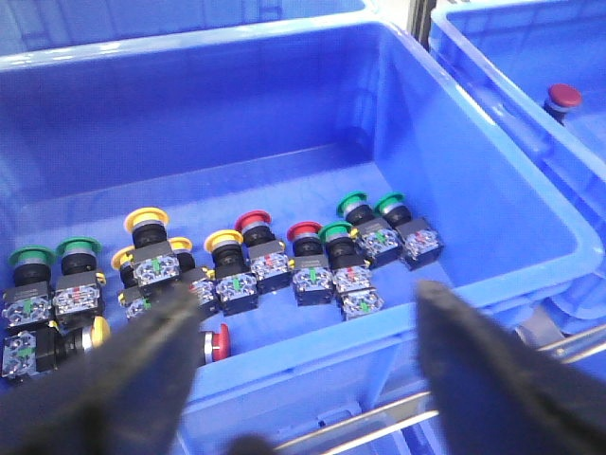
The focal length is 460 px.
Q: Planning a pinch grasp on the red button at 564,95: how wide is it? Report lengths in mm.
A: 39 millimeters.
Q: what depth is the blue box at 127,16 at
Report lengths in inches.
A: 27.2 inches.
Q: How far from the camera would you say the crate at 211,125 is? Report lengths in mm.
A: 501 millimeters.
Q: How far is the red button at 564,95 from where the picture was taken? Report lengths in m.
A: 0.558 meters.
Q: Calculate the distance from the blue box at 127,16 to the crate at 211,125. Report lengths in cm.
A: 31.5 centimeters.
